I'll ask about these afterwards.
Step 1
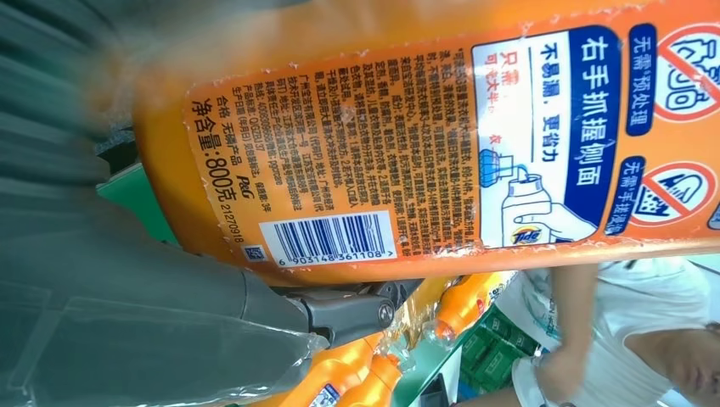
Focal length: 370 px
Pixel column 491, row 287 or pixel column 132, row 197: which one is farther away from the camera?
pixel column 491, row 287

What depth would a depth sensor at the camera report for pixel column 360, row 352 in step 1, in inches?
15.7

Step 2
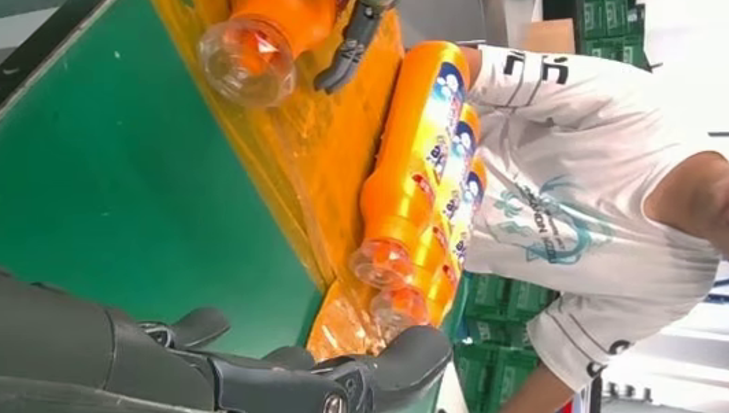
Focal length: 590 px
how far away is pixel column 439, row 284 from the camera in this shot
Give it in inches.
27.0

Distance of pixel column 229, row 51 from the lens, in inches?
13.8

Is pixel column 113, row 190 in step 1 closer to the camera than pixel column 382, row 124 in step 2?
Yes.

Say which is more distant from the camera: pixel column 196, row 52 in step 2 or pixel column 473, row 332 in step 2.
pixel column 473, row 332 in step 2

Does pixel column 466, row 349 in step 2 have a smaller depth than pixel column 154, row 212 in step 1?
No.

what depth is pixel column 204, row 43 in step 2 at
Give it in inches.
14.2

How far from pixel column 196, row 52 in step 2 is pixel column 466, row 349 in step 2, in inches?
107.7

